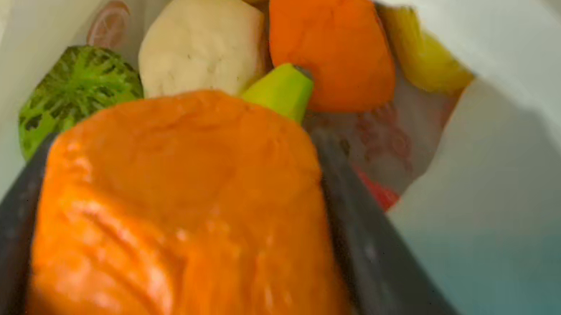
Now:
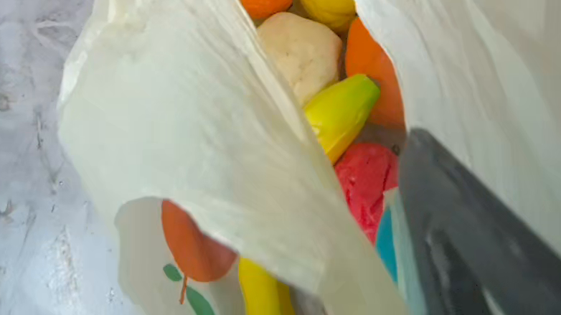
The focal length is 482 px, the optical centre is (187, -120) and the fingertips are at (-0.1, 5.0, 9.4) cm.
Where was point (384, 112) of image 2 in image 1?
[325, 103]
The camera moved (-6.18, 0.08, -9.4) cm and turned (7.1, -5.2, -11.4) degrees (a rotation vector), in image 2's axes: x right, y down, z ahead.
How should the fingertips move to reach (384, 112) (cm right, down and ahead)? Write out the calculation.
Match in image 1: (325, 103)
Lens distortion: small
With the camera's turn undone = (325, 103) rotated by (-7.1, 5.2, 11.4) degrees = (327, 218)
Shift in y = 218 - 112 = 106 px
Pixels from centre = 218 - (-120) = 338 px
Depth = (focal length * move down - pixels from centre * move ahead) / shift = (482 * 0.08 - 338 * (-9.4)) / 106 = (38.56 - (-3177.2)) / 106 = 3215.76 / 106 = 30.3 cm
Right of the camera ≈ 12.5 cm
Down from the camera ≈ 13.7 cm
From the fingertips = (right, down, depth) - fingertips = (12.5, 13.7, 30.3) - (-0.1, 5.0, 9.4) = (12.6, 8.7, 20.9) cm
Would the fingertips close on that exact spot? no
